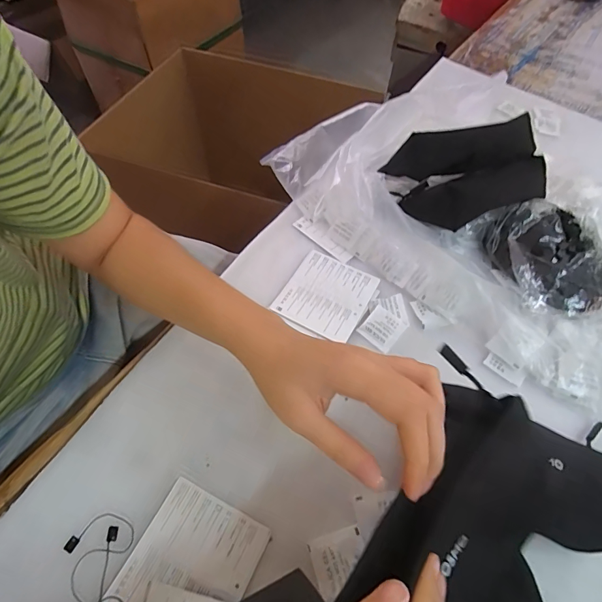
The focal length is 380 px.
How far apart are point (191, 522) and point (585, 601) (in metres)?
0.307

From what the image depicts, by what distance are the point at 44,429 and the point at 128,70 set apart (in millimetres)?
1612

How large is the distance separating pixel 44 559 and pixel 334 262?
0.377 m

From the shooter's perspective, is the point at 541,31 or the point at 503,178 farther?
the point at 541,31

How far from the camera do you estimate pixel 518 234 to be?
0.432 m

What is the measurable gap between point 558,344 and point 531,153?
0.236 metres

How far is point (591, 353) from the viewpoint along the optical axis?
1.253 ft

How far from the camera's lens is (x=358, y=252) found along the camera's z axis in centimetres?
46.3

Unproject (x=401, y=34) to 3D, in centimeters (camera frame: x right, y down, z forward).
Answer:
(42.8, -112.9, 161.2)

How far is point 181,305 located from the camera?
1.030ft

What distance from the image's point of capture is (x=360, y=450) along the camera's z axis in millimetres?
219

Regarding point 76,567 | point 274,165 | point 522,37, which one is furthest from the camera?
point 522,37

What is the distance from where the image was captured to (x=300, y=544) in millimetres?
302

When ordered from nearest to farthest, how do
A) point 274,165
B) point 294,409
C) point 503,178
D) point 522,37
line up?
point 294,409, point 503,178, point 274,165, point 522,37

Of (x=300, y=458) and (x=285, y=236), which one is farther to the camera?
(x=285, y=236)

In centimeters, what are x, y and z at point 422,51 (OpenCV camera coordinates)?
(50.9, -104.0, 158.7)

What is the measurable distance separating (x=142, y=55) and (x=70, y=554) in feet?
5.212

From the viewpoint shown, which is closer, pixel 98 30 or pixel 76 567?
pixel 76 567

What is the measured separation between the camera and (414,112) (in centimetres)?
53.2

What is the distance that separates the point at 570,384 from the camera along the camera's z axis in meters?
0.371

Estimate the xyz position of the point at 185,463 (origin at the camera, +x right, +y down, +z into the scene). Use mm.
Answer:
(-100, 140, 328)

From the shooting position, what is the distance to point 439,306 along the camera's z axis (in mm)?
416
